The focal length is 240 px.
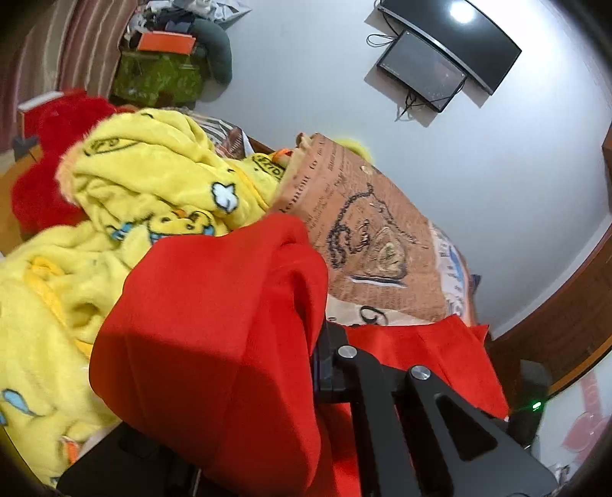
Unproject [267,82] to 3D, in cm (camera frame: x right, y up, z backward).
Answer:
(-21.9, 91.6, -106.1)

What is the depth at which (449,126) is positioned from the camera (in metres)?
0.96

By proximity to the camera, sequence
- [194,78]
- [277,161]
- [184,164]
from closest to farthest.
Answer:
1. [184,164]
2. [277,161]
3. [194,78]

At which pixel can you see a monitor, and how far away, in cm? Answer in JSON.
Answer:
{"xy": [424, 72], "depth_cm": 78.9}

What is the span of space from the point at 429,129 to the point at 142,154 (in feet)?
4.16

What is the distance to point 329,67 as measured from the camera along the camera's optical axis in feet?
3.14

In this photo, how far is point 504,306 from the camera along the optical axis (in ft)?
4.81

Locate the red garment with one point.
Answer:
(214, 325)

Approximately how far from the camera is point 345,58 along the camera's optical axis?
2.977 ft

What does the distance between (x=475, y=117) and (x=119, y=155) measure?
1444 millimetres

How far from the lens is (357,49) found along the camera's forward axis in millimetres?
863

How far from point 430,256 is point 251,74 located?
4.226ft

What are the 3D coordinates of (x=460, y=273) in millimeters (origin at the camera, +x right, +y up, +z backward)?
(400, -69, -517)

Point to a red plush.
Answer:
(49, 153)

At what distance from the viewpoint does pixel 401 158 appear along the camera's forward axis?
1.15 metres

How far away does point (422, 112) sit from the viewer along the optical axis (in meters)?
0.97

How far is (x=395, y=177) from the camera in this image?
1214 millimetres

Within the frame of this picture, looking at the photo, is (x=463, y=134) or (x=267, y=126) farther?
(x=267, y=126)

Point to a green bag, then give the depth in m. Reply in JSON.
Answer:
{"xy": [160, 76], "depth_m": 0.720}

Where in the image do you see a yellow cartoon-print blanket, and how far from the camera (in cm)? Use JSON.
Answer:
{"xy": [134, 198], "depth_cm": 20.3}

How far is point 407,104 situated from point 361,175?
85.6 centimetres

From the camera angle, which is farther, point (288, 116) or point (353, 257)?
point (288, 116)
